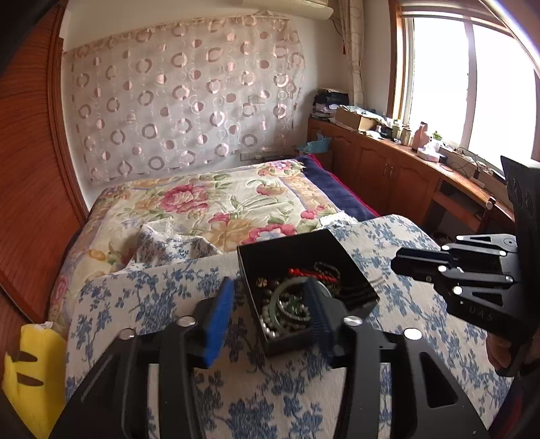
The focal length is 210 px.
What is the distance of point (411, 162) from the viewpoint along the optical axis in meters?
1.072

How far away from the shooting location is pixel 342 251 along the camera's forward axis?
251 mm

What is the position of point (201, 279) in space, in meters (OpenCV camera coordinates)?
(-0.096, 0.069, 0.277)

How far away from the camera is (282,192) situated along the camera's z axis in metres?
1.064

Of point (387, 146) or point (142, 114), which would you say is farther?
point (142, 114)

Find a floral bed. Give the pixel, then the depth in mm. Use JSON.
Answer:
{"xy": [216, 203], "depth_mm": 983}

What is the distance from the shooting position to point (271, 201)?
98.7cm

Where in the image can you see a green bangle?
(282, 297)

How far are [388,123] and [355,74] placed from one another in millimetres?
619

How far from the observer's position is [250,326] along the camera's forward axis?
0.736ft

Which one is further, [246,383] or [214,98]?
[214,98]

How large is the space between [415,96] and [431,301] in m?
1.968

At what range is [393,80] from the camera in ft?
4.094

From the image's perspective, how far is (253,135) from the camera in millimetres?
1893

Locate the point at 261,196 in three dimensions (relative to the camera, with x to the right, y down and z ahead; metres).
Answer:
(-0.042, -0.166, 1.029)

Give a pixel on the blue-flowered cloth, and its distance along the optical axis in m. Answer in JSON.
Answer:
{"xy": [162, 294], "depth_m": 0.251}

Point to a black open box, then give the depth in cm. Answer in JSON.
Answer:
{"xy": [287, 250], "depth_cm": 27.1}

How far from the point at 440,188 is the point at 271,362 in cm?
134.2

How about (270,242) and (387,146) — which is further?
(387,146)

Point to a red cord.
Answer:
(325,277)

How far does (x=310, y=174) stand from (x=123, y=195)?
114.8 centimetres

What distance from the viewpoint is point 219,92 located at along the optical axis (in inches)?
60.28
